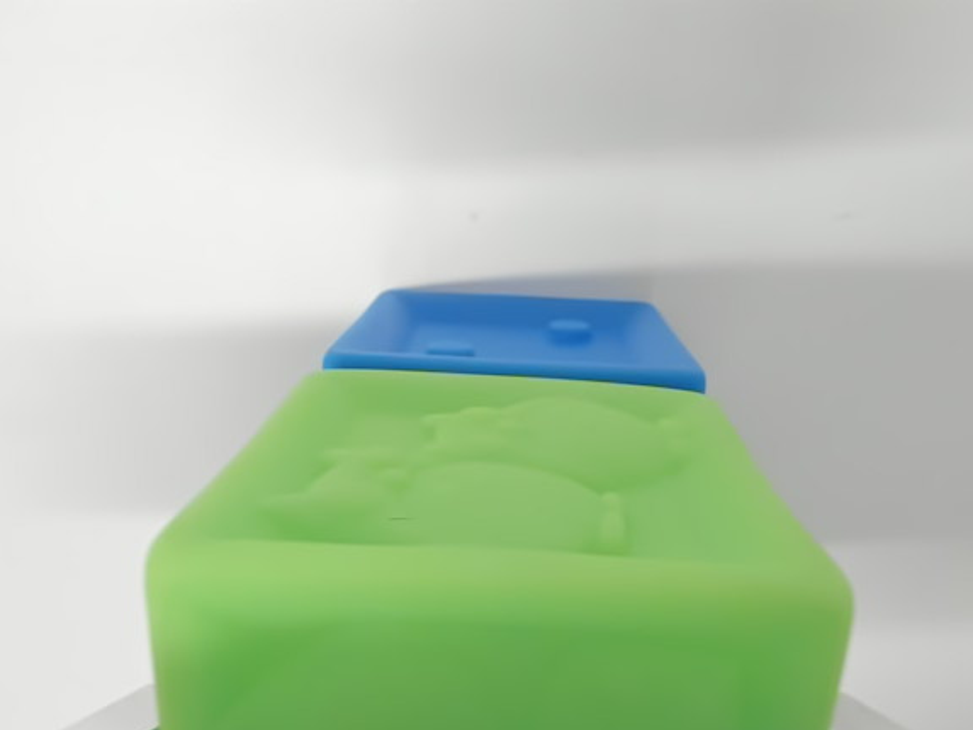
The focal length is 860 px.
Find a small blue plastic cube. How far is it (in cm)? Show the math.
Pixel: (503, 335)
Edge pixels: (352, 326), (684, 347)
Size in the image = √((684 - 352)² + (347 - 326)²) = 333 px
Physical size ≈ 5.4 cm
Distance = focal length × physical size / size in the image = 860 × 5.4 / 333 = 13.9 cm
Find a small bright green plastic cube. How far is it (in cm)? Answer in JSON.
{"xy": [457, 595], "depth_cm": 7.2}
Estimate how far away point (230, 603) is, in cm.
7.2
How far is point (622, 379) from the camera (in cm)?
12.6
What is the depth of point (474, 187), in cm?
16.2
